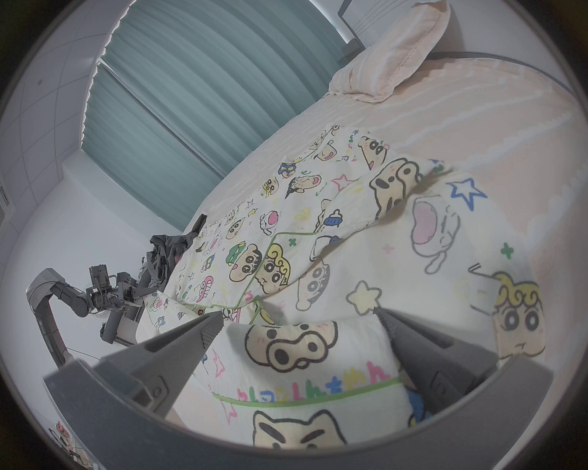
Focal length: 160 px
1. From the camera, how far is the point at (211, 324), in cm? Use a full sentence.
The point at (211, 324) lies at roughly 7.5 cm from the camera.
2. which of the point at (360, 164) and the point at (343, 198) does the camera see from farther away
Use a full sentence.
When the point at (360, 164) and the point at (343, 198) are compared by camera distance, the farther is the point at (360, 164).
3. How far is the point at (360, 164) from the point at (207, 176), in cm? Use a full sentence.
The point at (360, 164) and the point at (207, 176) are 197.4 cm apart.
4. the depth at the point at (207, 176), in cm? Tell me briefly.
The depth of the point at (207, 176) is 167.6 cm.
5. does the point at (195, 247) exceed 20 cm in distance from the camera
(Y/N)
Y.
